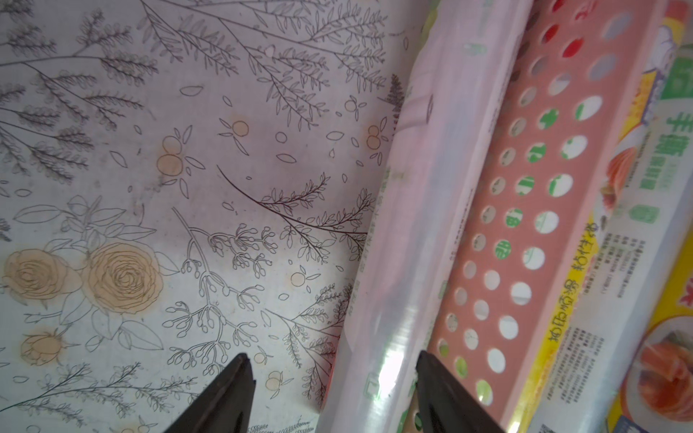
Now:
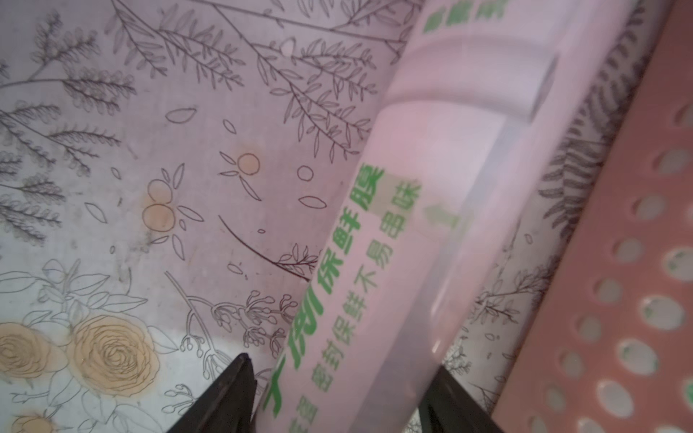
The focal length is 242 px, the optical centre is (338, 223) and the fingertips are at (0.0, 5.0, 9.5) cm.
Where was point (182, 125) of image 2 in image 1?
[192, 97]
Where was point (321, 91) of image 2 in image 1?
[292, 82]
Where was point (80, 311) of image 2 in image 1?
[98, 239]
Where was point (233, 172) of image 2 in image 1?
[229, 133]
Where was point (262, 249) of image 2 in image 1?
[249, 191]
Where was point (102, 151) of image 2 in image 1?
[128, 112]
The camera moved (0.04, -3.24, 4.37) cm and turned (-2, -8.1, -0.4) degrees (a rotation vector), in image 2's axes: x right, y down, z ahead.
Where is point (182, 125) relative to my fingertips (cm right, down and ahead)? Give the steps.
Same point in image 1: (192, 97)
Lens distortion: small
With the camera's turn undone = (192, 97) rotated by (2, 8.1, 0.4) degrees = (234, 95)
Disparity in x = 234 − 182 = 52 px
Pixels from centre = 234 − 338 = -104 px
Depth = (focal length × move right − pixels from centre × move ahead) ÷ disparity = (242 × 0.04 − (-104) × 4.37) ÷ 52 = (9.68 − (-454.48)) ÷ 52 = 464.16 ÷ 52 = 8.9 cm
Right of the camera ≈ -5.7 cm
Down from the camera ≈ -3.4 cm
Offset = (right, down, depth) − fingertips = (-5.7, -3.4, 8.9) − (0.0, 5.0, 9.5) = (-5.7, -8.4, -0.6) cm
Would closing now pinch that exact spot? no
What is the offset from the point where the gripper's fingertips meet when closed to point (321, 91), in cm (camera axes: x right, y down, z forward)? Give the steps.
Same point in image 1: (292, 82)
Lens distortion: small, but non-square pixels can throw off triangulation
Depth ≈ 9.0 cm
Right of the camera ≈ -0.6 cm
Down from the camera ≈ -4.6 cm
Offset = (right, down, depth) − fingertips = (-0.6, -4.6, 9.0) − (0.0, 5.0, 9.5) = (-0.6, -9.6, -0.5) cm
Would closing now pinch that exact spot? no
